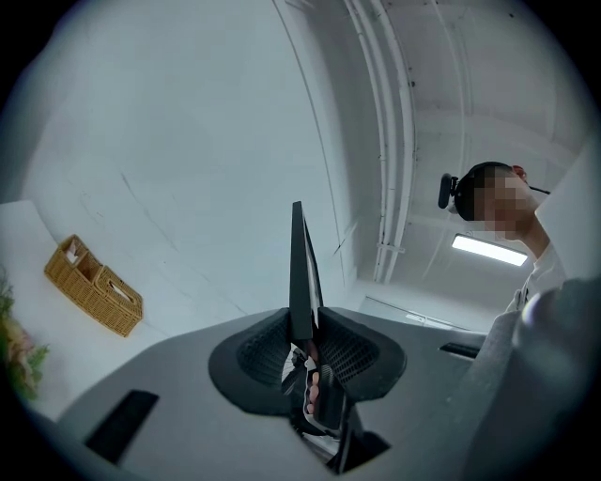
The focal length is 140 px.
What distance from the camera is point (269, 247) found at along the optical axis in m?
0.765

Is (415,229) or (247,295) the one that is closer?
(247,295)

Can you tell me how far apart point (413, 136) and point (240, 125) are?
1.406 metres

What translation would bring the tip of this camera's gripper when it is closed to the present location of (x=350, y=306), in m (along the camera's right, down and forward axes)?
(0.848, 1.143, 2.146)

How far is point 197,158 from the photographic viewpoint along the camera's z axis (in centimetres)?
39.8

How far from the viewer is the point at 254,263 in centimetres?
70.4

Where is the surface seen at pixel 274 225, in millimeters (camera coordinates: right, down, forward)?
(-146, -67, 762)

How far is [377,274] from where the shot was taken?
2270 mm

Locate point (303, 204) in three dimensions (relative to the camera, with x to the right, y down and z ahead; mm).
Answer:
(15, -224, 919)

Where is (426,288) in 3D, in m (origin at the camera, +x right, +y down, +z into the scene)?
(2.311, 0.938, 2.032)

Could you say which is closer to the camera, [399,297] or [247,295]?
[247,295]

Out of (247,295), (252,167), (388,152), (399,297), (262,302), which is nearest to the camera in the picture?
(252,167)

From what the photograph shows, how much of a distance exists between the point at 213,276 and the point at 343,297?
204.5cm

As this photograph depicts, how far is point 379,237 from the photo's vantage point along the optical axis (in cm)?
184.8

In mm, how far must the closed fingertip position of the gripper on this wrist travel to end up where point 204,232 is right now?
539

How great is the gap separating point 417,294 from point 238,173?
3076 millimetres

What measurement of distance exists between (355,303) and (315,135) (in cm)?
248.6

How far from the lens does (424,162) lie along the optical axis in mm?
1636

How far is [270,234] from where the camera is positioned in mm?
754

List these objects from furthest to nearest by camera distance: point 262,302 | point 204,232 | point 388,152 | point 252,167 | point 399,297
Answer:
point 399,297, point 388,152, point 262,302, point 252,167, point 204,232

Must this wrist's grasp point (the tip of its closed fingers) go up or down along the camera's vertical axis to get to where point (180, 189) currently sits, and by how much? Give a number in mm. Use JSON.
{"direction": "up", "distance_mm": 220}

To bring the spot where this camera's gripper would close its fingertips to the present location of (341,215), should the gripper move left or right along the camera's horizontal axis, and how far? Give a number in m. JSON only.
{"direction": "right", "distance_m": 0.398}

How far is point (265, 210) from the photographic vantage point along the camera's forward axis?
69.4 centimetres

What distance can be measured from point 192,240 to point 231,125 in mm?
483

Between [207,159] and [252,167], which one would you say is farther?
[252,167]

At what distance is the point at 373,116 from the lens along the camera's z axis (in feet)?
4.789

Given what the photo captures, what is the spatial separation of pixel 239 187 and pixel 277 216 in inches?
10.35
